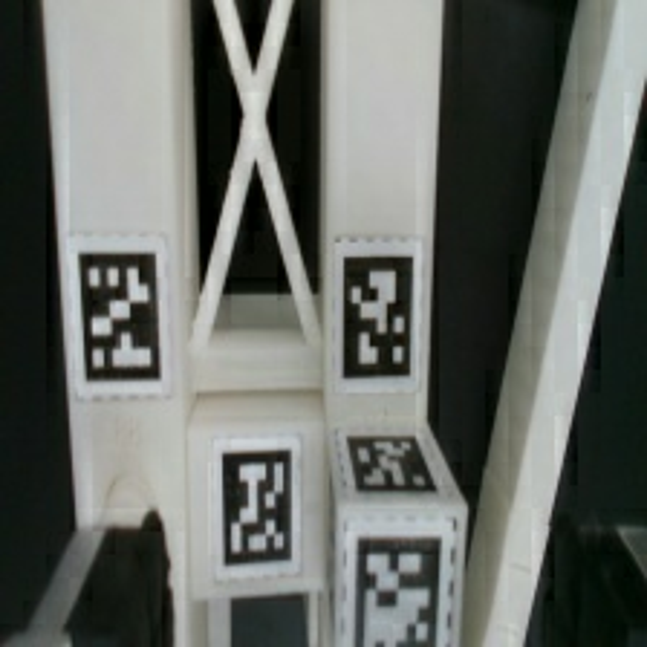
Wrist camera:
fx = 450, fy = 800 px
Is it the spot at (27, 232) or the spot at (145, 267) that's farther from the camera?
the spot at (27, 232)
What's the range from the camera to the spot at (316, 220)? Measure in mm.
approx. 224 mm
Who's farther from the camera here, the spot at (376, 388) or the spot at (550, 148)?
the spot at (550, 148)
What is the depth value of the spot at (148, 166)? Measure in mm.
approx. 118 mm
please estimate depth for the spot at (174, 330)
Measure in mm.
approx. 124 mm
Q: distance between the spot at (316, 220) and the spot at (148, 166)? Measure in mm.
approx. 113 mm
